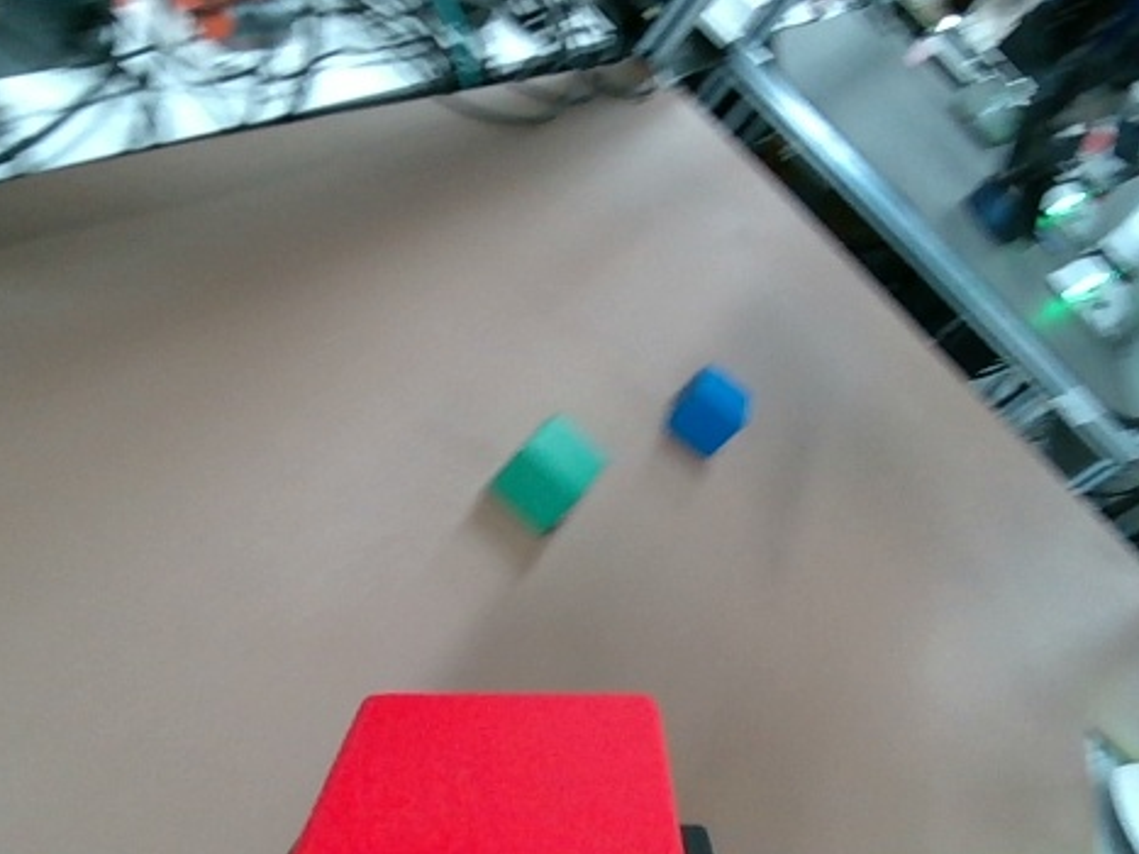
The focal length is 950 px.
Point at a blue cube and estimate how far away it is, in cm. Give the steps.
Pixel: (710, 408)
Endpoints: (679, 441), (736, 384)
Size in pixels = √((736 − 679)² + (441 − 384)²) = 81 px
Physical size ≈ 6.8 cm
Depth = focal length × physical size / size in pixels = 950 × 6.8 / 81 = 79.8 cm
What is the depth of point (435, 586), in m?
0.550
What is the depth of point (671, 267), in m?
1.032
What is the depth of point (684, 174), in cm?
123.5
